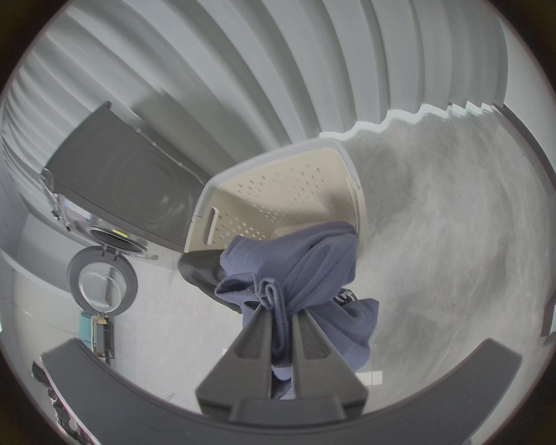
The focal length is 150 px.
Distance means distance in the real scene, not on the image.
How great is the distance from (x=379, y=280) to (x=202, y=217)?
56.2cm

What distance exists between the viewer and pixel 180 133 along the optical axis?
64.0cm

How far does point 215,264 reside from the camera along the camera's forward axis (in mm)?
288

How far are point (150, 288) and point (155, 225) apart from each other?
1.095 m

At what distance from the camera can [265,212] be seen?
55.1 centimetres

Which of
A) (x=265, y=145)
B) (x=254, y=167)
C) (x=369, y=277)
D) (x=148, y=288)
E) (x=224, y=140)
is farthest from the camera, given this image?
(x=148, y=288)

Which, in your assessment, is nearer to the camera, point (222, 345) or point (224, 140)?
point (222, 345)

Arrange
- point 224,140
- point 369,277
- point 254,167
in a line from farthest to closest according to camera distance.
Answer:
point 224,140
point 369,277
point 254,167

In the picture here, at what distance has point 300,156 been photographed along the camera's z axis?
0.319 m

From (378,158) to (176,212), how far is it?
3.030 feet

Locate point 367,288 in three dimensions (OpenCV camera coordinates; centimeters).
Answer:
(28.2, 20.9, 41.0)

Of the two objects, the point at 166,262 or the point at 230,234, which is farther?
the point at 166,262

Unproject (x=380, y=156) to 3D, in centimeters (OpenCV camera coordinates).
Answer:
(46.5, -30.3, 57.5)

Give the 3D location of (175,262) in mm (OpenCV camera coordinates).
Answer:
(-554, 215, 699)

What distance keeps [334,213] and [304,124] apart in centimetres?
48.9

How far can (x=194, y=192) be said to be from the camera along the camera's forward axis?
68.2 cm

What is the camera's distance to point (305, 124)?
0.663 metres

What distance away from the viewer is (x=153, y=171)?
49.0 centimetres

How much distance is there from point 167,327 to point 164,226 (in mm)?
812

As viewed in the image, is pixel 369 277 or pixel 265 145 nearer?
pixel 369 277

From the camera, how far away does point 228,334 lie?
0.554 m

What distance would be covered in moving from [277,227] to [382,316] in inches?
19.81

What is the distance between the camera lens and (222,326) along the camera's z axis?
0.585 m
